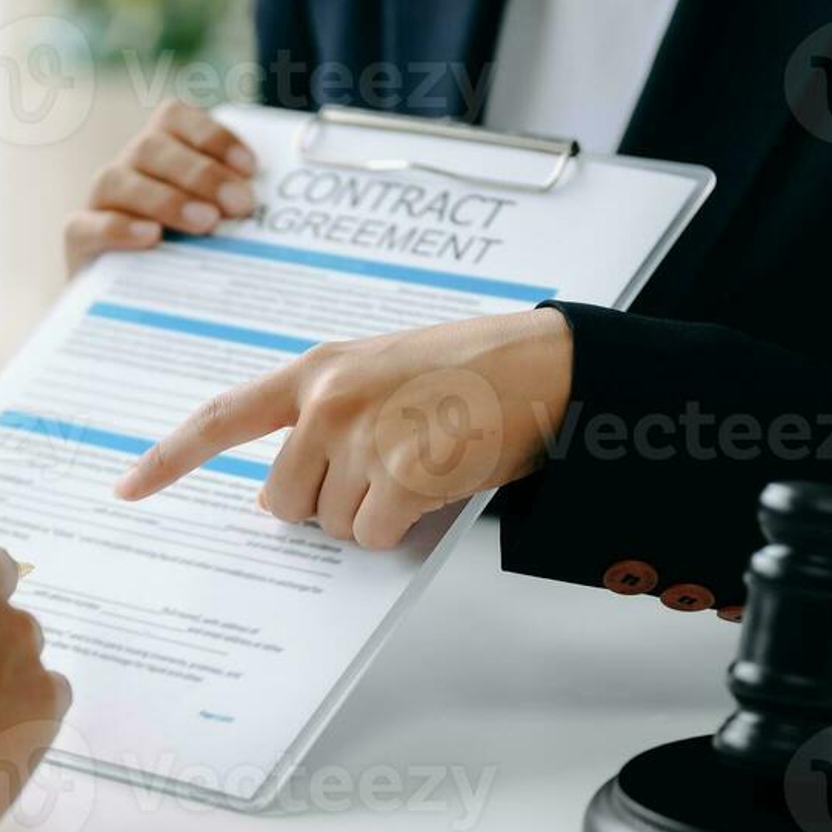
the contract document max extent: 0.9ft
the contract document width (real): 0.6ft
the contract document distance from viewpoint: 4.4ft
